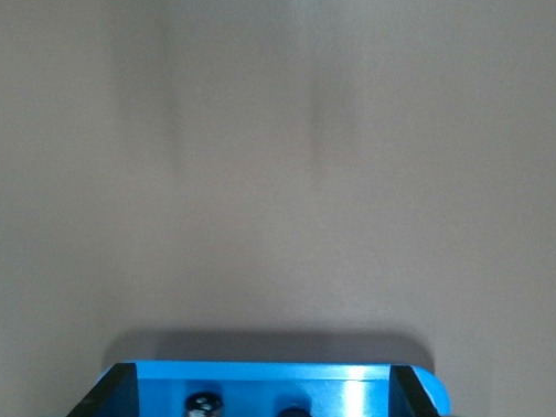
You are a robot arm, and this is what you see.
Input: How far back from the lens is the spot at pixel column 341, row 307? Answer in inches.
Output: 12.7
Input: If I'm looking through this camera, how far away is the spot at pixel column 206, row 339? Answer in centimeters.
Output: 33.3
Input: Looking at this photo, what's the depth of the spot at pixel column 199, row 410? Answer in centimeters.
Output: 31.3
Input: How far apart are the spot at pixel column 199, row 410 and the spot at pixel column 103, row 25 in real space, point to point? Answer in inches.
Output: 11.2
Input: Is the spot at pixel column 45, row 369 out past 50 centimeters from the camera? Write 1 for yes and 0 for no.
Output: 0
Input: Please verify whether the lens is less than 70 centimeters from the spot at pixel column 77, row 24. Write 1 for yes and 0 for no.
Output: 1
